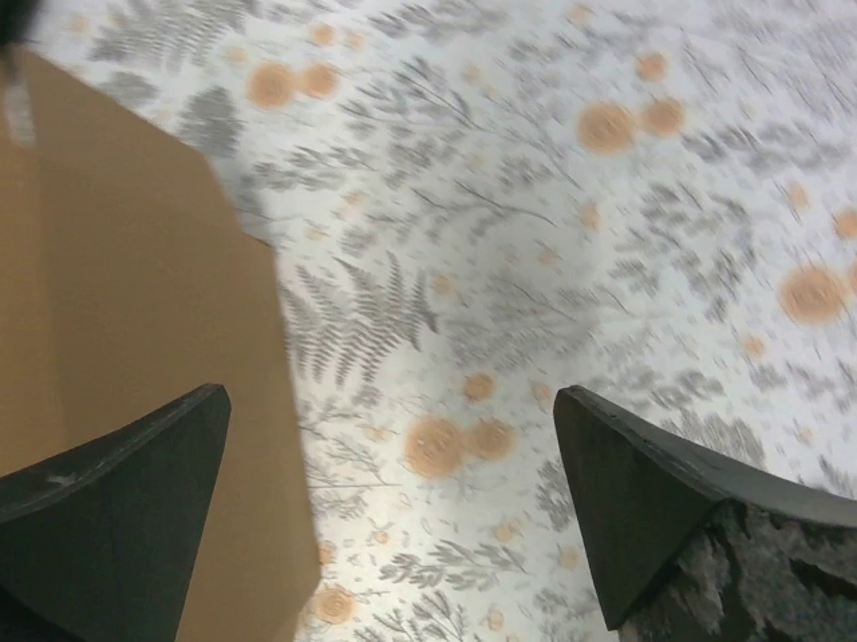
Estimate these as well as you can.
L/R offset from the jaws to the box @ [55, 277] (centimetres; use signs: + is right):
-13.7
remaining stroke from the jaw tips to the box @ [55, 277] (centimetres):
8.4
